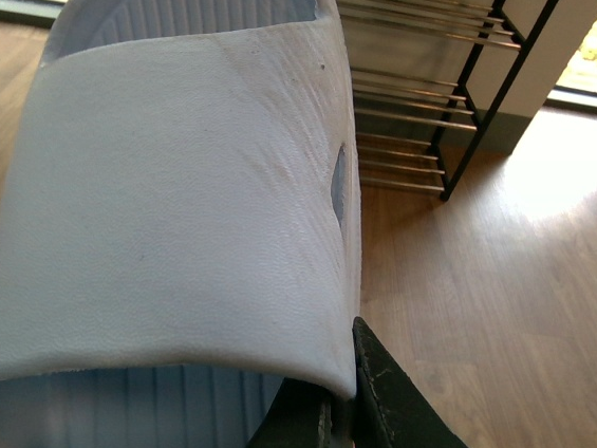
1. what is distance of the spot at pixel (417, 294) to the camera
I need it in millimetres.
725 millimetres
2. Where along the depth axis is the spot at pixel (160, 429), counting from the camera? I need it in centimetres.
11 centimetres
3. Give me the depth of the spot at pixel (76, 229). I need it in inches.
3 inches
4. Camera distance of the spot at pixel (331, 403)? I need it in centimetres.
7 centimetres
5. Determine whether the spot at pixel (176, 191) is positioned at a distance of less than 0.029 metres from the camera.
no
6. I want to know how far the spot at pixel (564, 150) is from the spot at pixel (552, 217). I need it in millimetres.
308 millimetres
